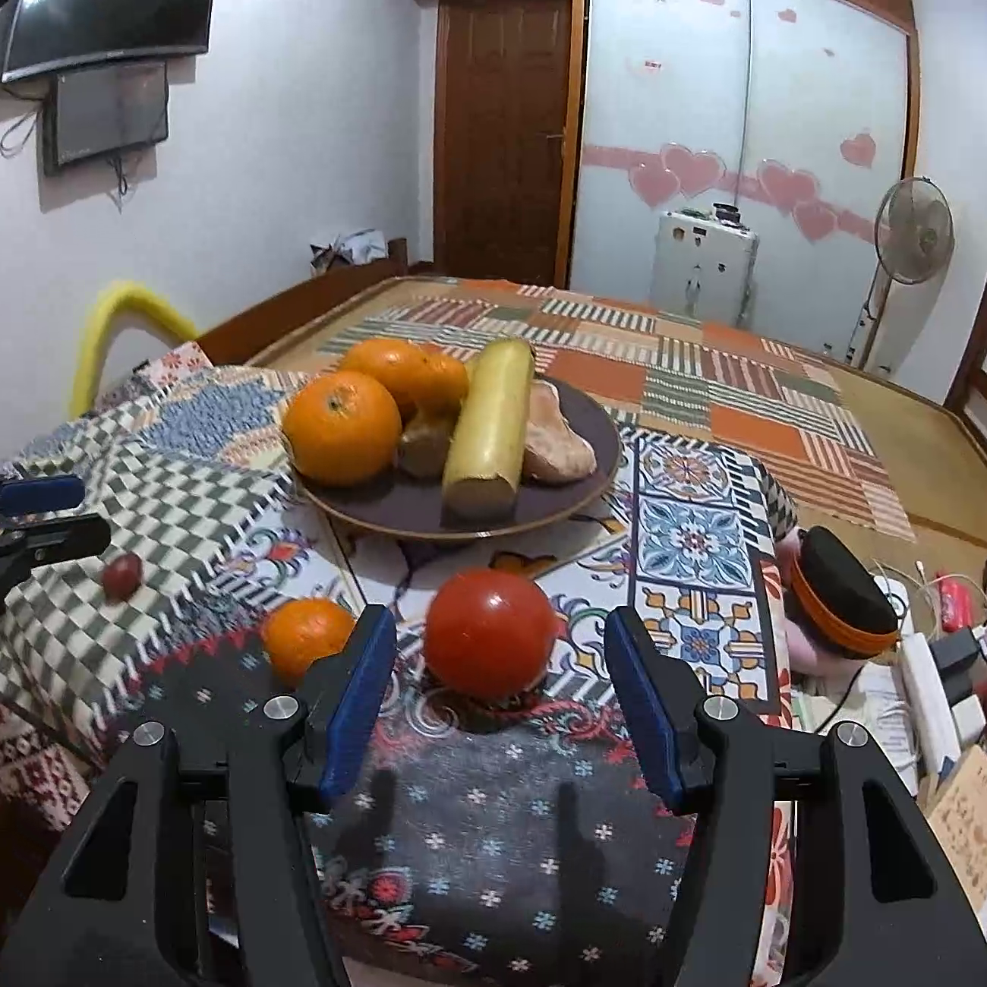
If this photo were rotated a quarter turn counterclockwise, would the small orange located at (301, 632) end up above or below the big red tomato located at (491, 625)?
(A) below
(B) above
A
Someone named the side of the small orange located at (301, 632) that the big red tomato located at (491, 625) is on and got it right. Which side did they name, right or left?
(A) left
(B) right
B
